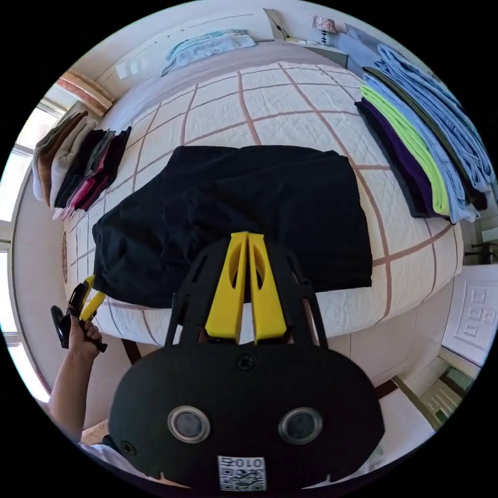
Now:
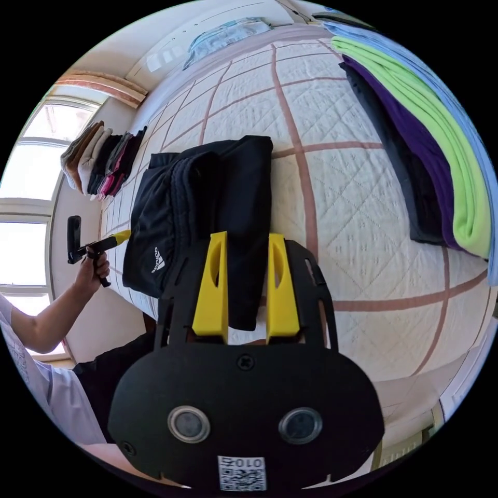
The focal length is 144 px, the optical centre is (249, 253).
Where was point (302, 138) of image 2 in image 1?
[353, 160]
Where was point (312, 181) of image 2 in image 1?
[368, 189]
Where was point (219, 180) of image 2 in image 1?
[321, 181]
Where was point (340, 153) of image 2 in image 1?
[375, 173]
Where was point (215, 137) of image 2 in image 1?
[277, 142]
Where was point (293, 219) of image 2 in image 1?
[366, 211]
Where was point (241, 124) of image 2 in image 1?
[303, 137]
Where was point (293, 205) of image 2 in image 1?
[364, 203]
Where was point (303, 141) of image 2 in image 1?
[355, 163]
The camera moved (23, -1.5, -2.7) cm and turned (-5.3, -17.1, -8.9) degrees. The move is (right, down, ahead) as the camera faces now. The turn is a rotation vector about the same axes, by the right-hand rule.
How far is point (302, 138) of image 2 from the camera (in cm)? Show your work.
Match in image 1: (353, 160)
Lens distortion: too large to triangulate
Estimated depth: about 15.2 cm
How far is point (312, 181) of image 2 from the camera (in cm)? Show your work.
Match in image 1: (368, 189)
Lens distortion: too large to triangulate
Estimated depth: about 14.8 cm
